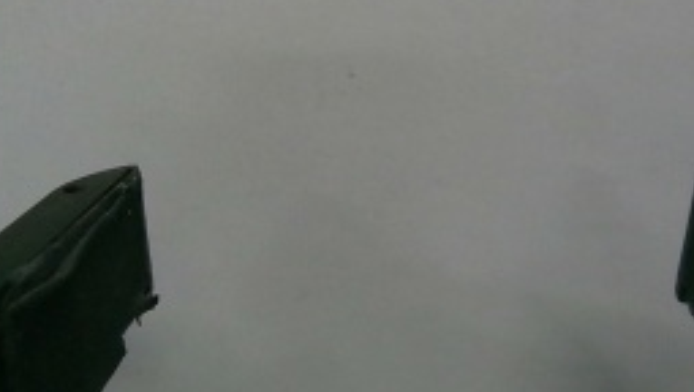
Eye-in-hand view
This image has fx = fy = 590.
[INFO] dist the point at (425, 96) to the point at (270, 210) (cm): 5
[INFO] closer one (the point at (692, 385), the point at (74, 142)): point at (692, 385)
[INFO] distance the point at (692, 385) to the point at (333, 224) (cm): 8
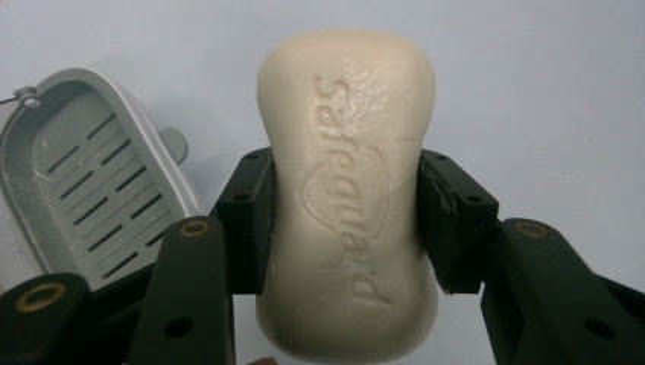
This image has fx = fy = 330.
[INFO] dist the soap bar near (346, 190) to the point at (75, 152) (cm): 17
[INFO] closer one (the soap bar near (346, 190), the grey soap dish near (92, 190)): soap bar
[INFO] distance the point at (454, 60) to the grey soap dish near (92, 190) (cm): 23
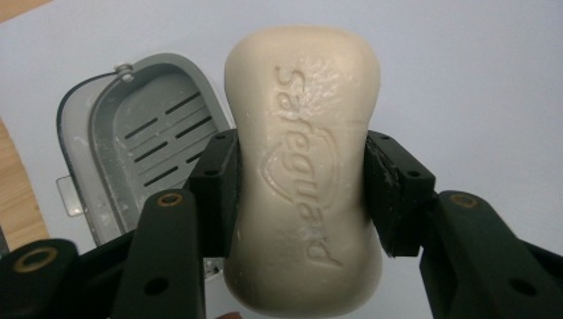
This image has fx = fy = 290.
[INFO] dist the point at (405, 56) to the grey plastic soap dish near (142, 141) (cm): 20
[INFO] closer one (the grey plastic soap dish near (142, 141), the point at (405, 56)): grey plastic soap dish near (142, 141)
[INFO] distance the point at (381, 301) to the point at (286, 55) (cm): 18
